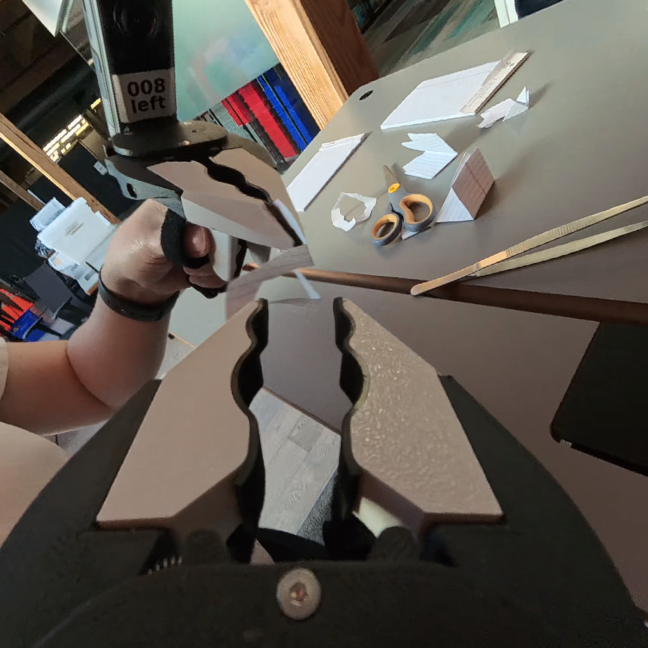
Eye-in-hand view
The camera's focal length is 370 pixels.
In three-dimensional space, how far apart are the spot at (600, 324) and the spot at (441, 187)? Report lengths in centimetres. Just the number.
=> 27.8
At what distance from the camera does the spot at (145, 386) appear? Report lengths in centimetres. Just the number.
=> 8.9
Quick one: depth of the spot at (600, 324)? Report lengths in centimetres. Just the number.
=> 27.3
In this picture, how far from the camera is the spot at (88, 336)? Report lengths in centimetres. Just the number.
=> 36.0
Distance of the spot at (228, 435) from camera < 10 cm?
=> yes
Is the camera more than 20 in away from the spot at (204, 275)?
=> no
